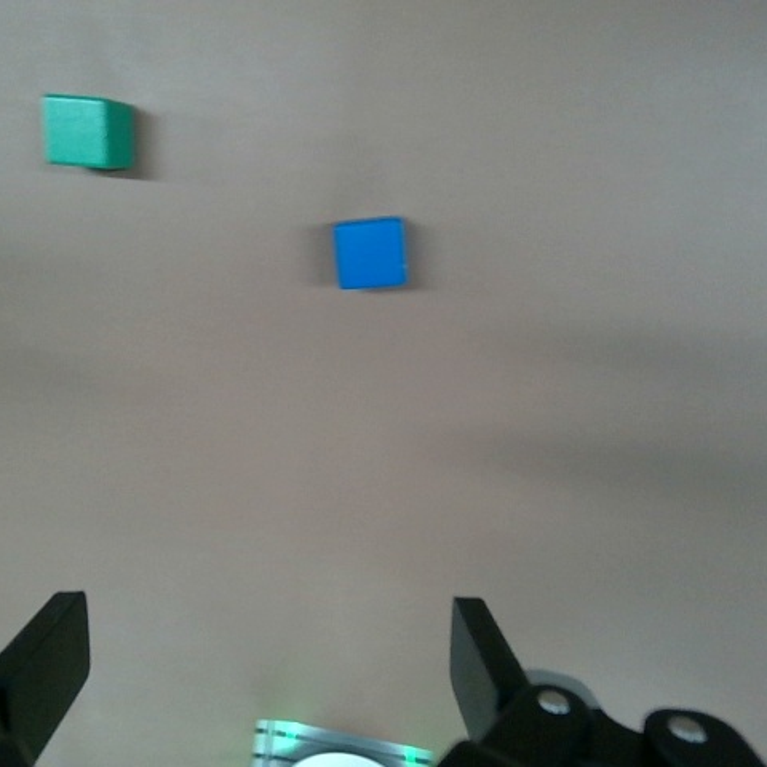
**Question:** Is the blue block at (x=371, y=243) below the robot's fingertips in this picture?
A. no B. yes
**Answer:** A. no

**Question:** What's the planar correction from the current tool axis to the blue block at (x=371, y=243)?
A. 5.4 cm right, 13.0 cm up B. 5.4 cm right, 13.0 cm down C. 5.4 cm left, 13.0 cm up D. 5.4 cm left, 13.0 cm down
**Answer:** A. 5.4 cm right, 13.0 cm up

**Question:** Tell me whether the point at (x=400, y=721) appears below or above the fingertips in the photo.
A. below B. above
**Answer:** A. below

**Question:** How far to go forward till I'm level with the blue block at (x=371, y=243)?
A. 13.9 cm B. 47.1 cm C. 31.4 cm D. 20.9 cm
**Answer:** C. 31.4 cm

